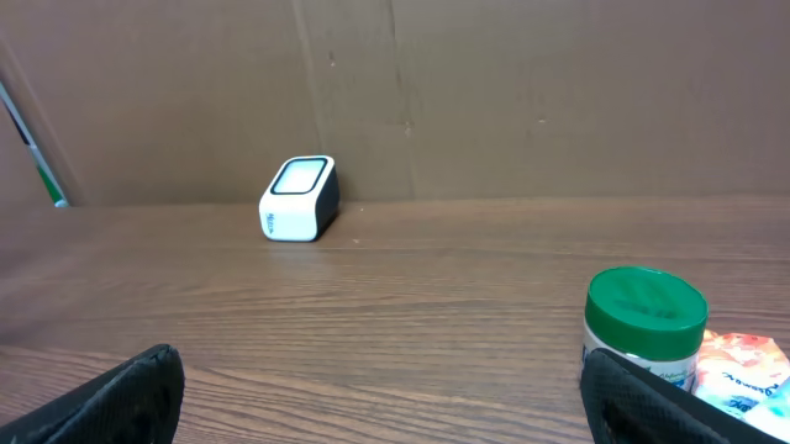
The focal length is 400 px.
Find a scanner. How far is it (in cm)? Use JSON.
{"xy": [300, 196], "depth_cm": 56.0}
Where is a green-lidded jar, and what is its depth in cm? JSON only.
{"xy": [643, 323], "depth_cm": 23.5}
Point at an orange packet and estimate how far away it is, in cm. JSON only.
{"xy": [741, 369], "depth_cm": 25.4}
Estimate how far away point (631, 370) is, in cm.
8.1
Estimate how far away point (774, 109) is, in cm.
48.5
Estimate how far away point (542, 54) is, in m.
0.52
